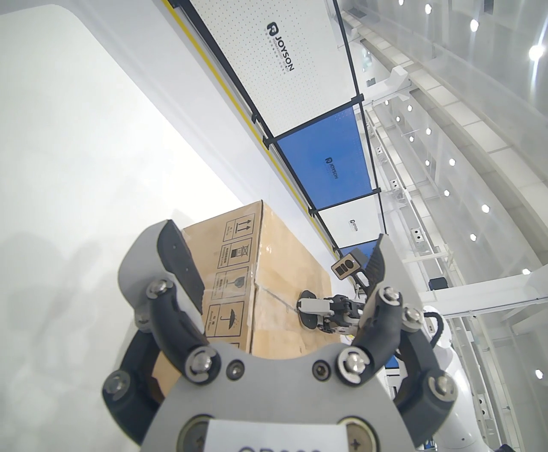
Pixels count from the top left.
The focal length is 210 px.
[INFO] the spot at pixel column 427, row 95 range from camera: 5.26 meters
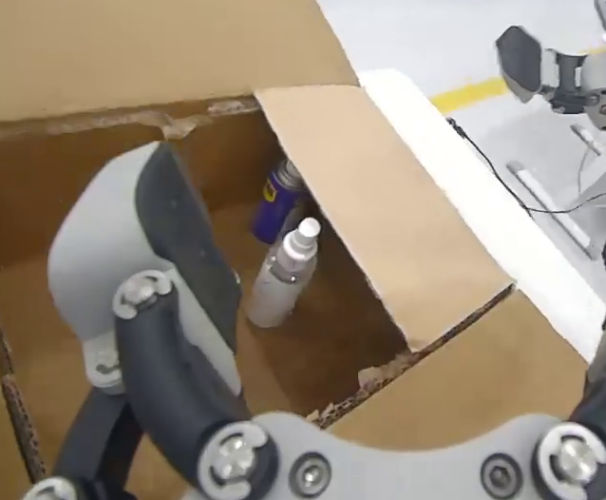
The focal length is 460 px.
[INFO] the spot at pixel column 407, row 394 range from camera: 0.28 meters
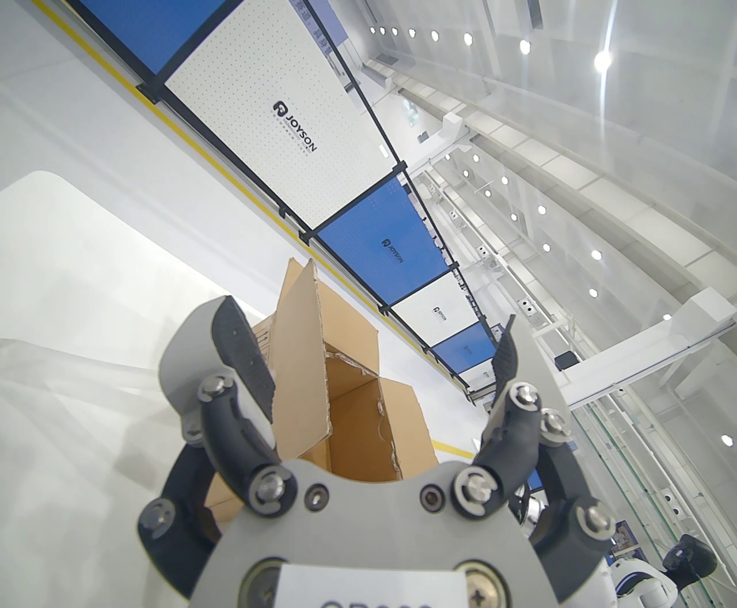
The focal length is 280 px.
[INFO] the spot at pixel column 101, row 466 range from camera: 0.28 meters
